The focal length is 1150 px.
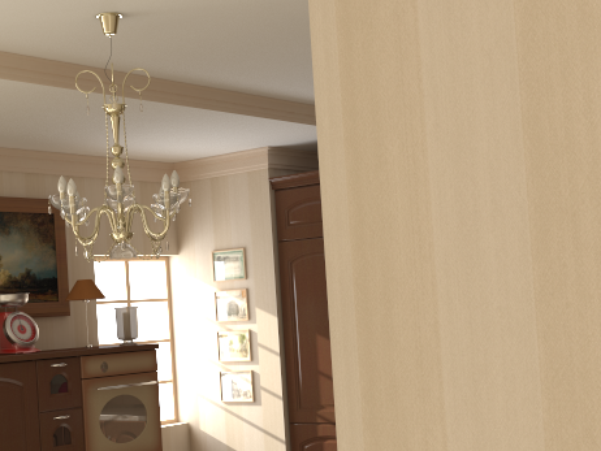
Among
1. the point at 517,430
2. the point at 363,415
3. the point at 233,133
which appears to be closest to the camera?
the point at 517,430

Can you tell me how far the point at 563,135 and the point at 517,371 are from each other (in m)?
0.34

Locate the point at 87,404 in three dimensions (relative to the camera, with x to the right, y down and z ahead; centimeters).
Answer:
(-114, 97, 611)

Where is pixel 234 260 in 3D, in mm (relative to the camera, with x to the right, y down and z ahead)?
(-415, 222, 7255)

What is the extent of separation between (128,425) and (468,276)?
192 inches

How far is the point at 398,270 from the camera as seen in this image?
180 centimetres

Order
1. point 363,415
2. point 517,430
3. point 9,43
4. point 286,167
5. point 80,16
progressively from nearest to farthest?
point 517,430, point 363,415, point 80,16, point 9,43, point 286,167

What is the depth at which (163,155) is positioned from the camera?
281 inches

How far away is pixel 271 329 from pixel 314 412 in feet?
1.89

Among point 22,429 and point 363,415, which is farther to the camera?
point 22,429

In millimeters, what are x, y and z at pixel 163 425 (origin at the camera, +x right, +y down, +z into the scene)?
(-883, 1290, 7343)

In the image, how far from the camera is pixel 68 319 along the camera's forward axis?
670cm

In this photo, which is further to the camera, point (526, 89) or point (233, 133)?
point (233, 133)

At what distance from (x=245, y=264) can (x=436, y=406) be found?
5.48 m

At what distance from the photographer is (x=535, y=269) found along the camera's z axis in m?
1.67

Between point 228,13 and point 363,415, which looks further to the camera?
point 228,13

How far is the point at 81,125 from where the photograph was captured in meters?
5.86

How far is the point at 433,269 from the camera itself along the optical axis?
1763 millimetres

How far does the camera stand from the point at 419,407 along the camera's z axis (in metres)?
1.77

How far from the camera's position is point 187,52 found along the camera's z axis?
4.89m

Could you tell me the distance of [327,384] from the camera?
687 centimetres

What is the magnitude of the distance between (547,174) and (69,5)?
274 cm

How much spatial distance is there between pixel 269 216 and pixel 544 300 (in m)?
5.47
